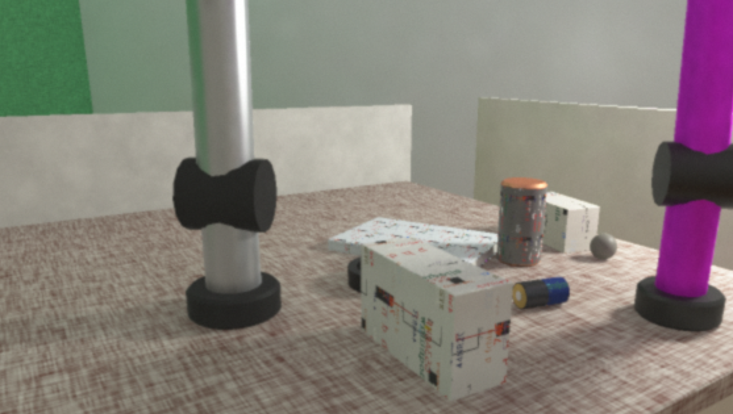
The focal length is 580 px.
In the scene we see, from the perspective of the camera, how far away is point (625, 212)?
123.7cm

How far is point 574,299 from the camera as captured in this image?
718mm

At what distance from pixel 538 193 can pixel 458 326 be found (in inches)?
15.32

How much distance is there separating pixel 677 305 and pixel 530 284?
6.21 inches

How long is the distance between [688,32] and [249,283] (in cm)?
54.7

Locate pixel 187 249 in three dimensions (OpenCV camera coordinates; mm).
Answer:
(-280, 69, 930)

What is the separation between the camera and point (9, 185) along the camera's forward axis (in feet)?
3.446

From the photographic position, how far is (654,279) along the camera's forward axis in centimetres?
68.6

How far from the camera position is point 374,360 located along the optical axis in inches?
22.33

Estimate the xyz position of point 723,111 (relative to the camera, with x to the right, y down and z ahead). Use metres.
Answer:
(0.371, -0.099, 0.595)

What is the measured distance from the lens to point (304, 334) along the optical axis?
62.6cm

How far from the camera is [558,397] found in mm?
498

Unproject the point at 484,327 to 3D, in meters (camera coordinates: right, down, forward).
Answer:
(0.103, 0.105, 0.495)

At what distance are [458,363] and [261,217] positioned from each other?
27.0 cm

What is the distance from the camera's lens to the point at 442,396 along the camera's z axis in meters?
0.503

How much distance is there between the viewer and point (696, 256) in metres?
0.621
